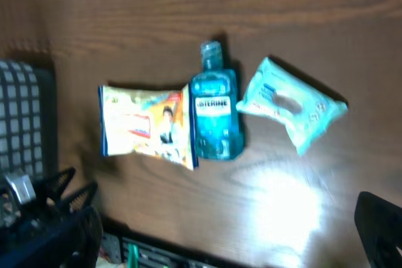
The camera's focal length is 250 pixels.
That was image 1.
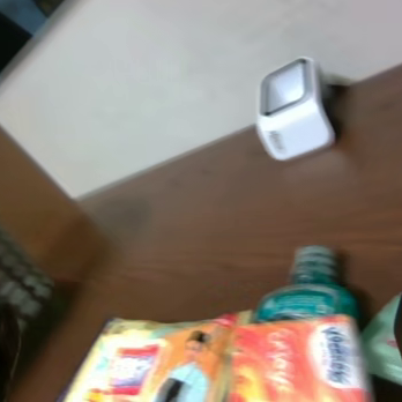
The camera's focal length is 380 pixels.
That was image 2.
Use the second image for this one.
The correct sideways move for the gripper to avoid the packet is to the left.
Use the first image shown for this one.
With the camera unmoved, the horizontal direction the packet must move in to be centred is left.
